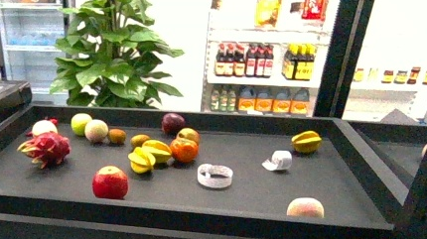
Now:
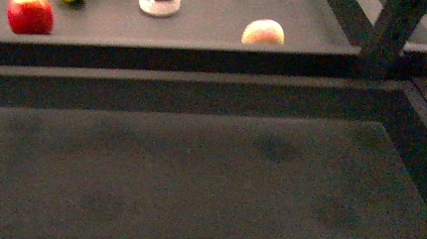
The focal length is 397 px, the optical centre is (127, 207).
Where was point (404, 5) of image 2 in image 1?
[426, 192]
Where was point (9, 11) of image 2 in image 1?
[94, 180]
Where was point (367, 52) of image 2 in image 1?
[401, 228]
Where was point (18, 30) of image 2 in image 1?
[99, 194]
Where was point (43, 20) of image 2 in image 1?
[120, 187]
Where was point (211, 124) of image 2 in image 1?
out of view
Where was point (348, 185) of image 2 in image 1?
out of view
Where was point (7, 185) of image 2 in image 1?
out of view
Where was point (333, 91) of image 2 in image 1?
out of view
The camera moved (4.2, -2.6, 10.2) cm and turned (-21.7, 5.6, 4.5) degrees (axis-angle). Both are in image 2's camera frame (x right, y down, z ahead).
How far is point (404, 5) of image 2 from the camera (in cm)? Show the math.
Match in image 1: (426, 192)
Lens distortion: too large to triangulate
Depth by eye ≈ 58.9 cm
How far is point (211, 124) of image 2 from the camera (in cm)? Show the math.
Match in image 1: out of view, so can't triangulate
Depth by eye ≈ 67.0 cm
